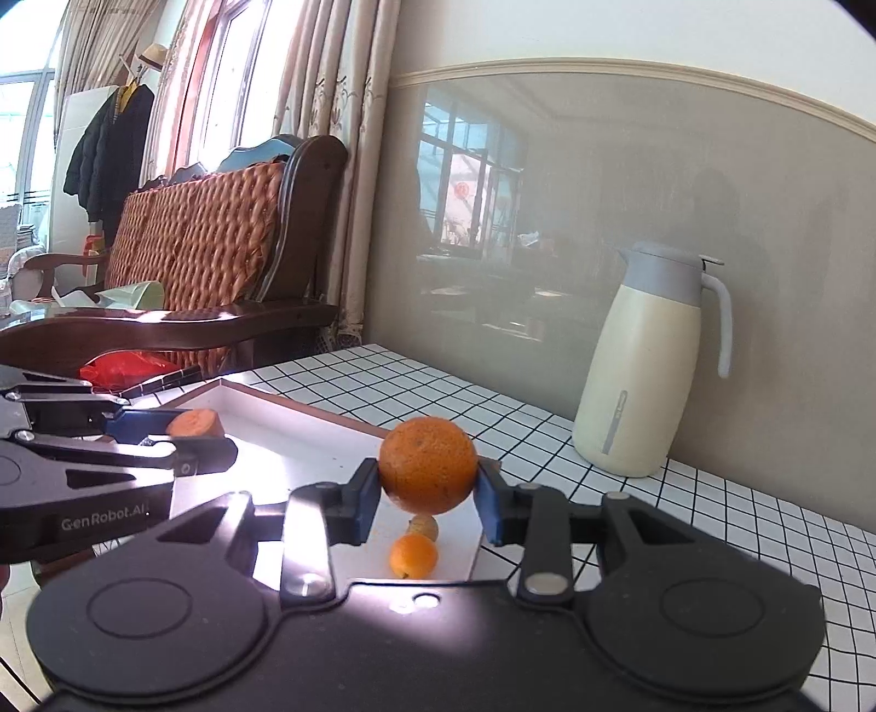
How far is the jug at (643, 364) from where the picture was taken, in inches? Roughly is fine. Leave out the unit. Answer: 16
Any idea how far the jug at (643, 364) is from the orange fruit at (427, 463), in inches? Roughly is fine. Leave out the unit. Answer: 14
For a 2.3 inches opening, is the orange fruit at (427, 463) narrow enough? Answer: Yes
